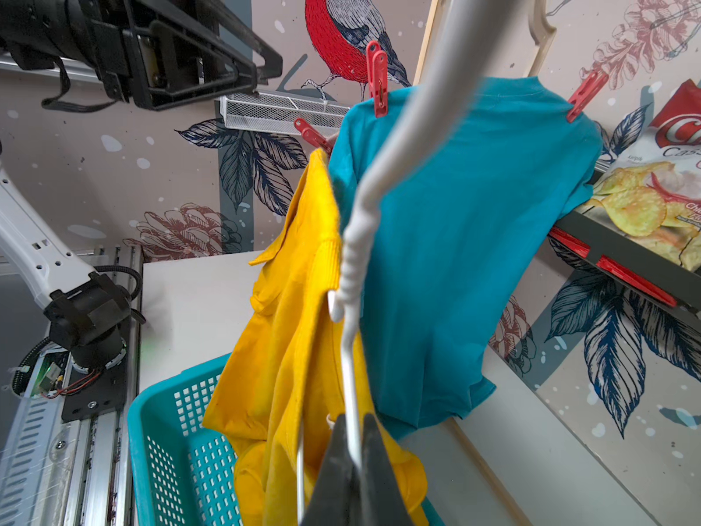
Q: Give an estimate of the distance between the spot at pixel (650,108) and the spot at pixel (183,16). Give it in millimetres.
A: 665 mm
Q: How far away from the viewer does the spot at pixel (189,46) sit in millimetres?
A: 214 mm
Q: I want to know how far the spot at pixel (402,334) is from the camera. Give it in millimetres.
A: 481 mm
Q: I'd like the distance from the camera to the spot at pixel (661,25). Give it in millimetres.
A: 448 mm
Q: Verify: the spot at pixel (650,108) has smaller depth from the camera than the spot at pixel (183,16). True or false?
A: False
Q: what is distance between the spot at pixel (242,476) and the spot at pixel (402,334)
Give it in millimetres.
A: 287 mm
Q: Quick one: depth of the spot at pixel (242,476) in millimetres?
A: 385 mm
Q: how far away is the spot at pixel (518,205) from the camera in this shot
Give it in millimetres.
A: 433 mm
